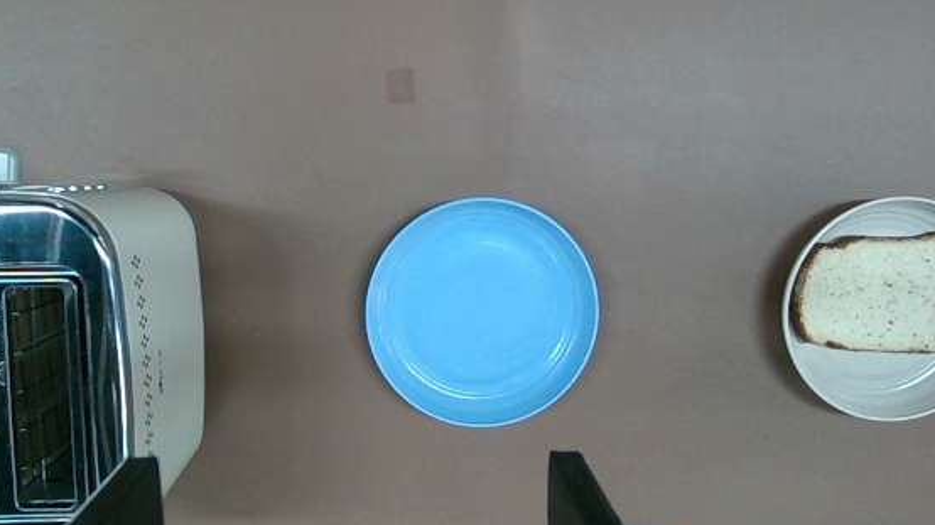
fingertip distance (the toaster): 0.289 m.
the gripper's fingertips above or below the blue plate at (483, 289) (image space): Below.
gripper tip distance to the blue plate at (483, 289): 0.415 m.
